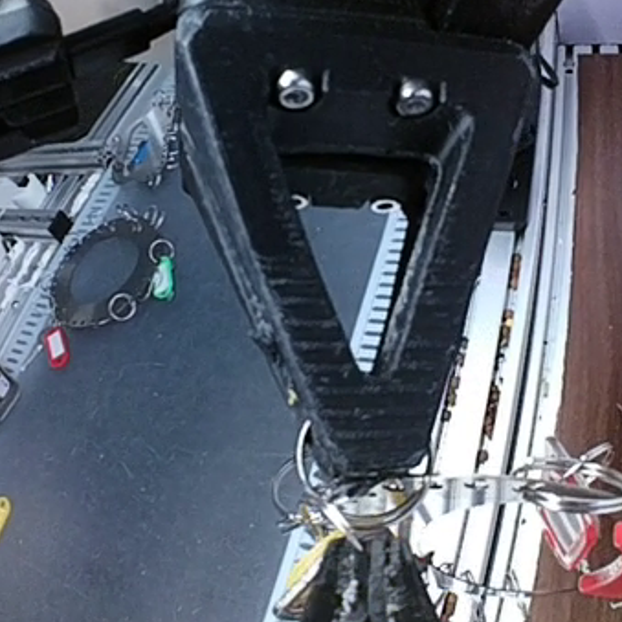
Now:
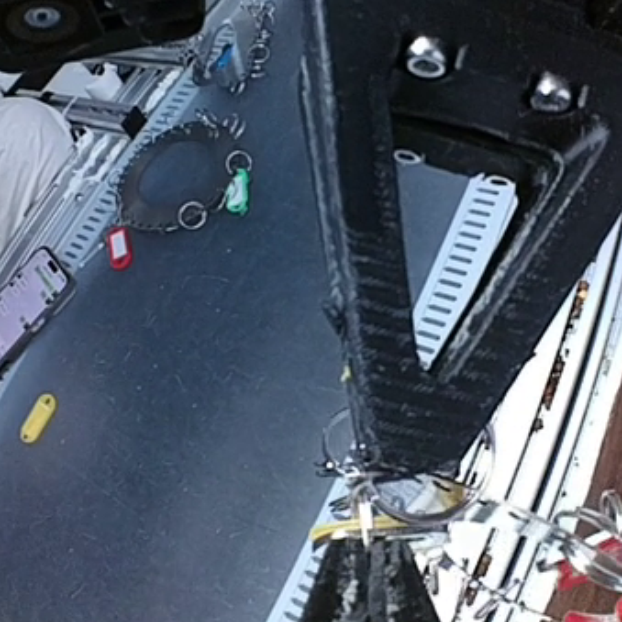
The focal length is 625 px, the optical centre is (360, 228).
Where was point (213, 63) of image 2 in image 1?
[131, 161]
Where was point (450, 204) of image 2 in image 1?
[364, 260]
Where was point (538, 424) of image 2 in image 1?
[483, 456]
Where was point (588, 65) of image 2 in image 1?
moved
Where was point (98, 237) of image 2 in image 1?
[36, 340]
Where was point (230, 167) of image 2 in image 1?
[153, 257]
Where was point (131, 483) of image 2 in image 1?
[90, 573]
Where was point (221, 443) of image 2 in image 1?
[172, 521]
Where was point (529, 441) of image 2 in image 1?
[476, 473]
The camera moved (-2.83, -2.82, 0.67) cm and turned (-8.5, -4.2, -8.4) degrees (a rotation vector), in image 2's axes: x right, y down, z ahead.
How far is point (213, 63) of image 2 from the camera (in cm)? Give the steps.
Match in image 1: (131, 161)
Lens distortion: too large to triangulate
Estimated depth ≈ 68.5 cm
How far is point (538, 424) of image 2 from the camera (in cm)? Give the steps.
Match in image 1: (483, 456)
Lens distortion: too large to triangulate
Estimated depth ≈ 39.1 cm
